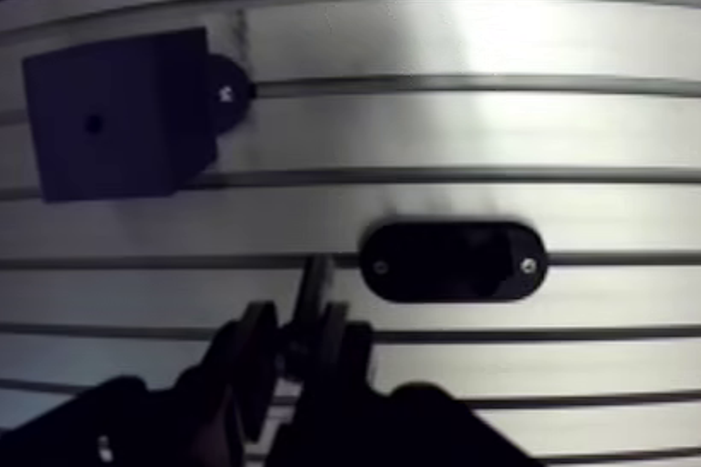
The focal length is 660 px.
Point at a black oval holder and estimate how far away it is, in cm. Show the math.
Location: (450, 262)
Endpoints: (359, 260), (549, 260)
Size in the image = 549 - 359 = 190 px
True size ≈ 10.4 cm
Distance = focal length × true size / size in the image = 660 × 10.4 / 190 = 36.1 cm
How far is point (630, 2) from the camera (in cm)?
30.9
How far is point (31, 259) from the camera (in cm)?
38.3
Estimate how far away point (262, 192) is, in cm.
35.9
